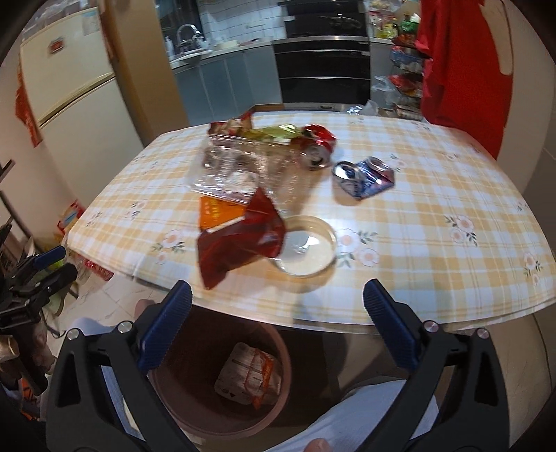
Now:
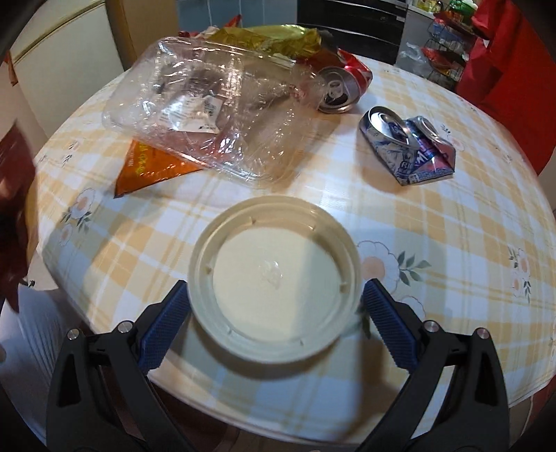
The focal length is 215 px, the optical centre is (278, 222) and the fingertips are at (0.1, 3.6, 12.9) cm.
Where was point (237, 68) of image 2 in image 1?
[260, 154]
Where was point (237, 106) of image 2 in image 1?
[266, 177]
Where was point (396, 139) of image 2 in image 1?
[349, 178]
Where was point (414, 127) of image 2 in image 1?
[365, 165]
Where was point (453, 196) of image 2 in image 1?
[393, 198]
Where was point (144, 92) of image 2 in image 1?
[209, 171]
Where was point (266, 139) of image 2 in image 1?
[285, 192]
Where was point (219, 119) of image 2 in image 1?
[259, 184]
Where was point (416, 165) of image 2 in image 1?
[365, 187]
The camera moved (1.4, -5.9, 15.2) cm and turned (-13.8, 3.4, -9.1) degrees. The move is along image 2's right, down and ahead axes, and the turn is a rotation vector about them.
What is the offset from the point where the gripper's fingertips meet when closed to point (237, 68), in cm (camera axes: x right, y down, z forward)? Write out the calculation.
In image 1: (260, 154)
Lens distortion: too large to triangulate
Depth by eye ≈ 15.1 cm
Right of the camera ≈ -3.7 cm
Down from the camera ≈ -13.6 cm
Offset = (right, down, depth) − fingertips = (-3.7, -13.6, 15.1) − (0.1, 3.6, 12.9) = (-3.8, -17.2, 2.2) cm
Is that point where the fingertips would close? no
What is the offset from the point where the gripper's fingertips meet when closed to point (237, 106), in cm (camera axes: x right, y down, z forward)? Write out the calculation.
In image 1: (266, 177)
Lens distortion: too large to triangulate
Depth by eye ≈ 15.6 cm
Right of the camera ≈ -3.4 cm
Down from the camera ≈ -9.6 cm
Offset = (right, down, depth) − fingertips = (-3.4, -9.6, 15.6) − (0.1, 3.6, 12.9) = (-3.5, -13.2, 2.7) cm
Is that point where the fingertips would close? no
